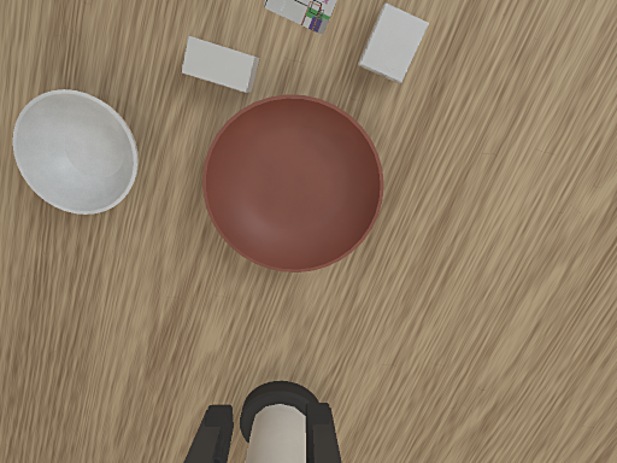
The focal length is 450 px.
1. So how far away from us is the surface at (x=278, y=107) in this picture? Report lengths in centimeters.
37.1 cm
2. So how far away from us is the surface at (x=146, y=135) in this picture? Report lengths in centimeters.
40.4 cm
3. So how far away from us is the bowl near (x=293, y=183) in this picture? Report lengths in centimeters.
41.1 cm
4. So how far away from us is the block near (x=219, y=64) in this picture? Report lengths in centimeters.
35.5 cm
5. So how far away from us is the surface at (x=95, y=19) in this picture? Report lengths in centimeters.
37.5 cm
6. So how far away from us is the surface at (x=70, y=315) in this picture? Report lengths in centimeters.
46.7 cm
